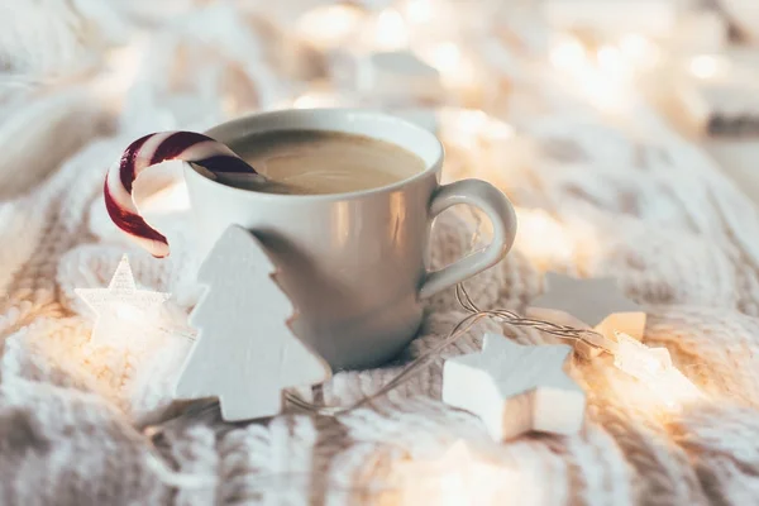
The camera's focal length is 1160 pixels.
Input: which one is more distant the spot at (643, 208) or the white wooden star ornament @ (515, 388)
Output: spot at (643, 208)
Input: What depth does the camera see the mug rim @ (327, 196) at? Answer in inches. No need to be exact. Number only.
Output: 14
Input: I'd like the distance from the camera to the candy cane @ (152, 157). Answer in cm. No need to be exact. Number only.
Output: 38
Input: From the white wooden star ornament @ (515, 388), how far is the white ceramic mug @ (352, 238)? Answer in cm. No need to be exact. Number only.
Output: 7
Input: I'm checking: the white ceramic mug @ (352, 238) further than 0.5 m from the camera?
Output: No
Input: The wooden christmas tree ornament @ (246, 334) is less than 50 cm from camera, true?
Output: Yes
